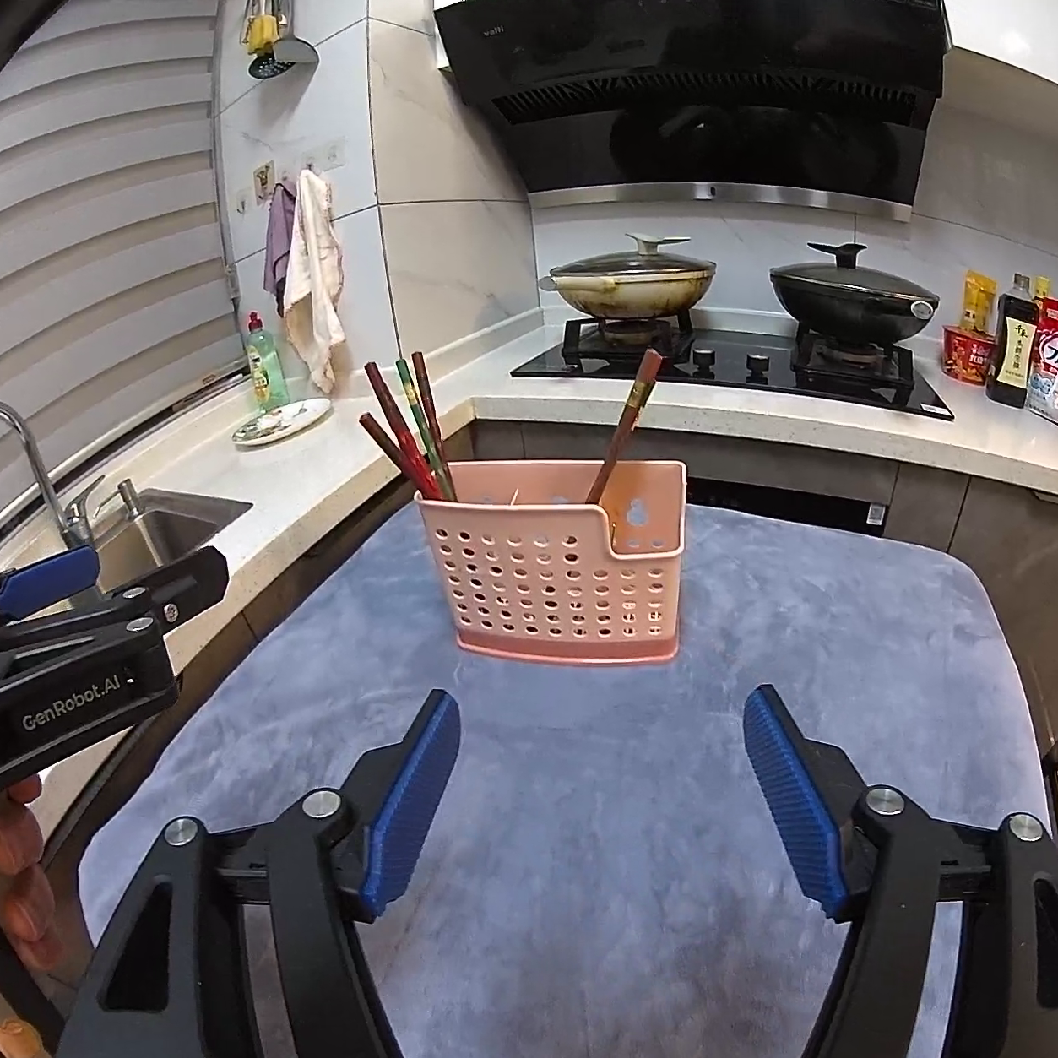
1. If motion from the brown chopstick seen at column 652, row 360's position to the red chopstick seen at column 422, row 478's position continued one more equal step, would it end up to the right or left of the red chopstick seen at column 422, row 478?
[1] right
[2] left
2
2. Listing them left to right as the camera sees them, which should I name first, the red chopstick seen at column 422, row 478 or the brown chopstick seen at column 652, row 360?
[1] the brown chopstick
[2] the red chopstick
2
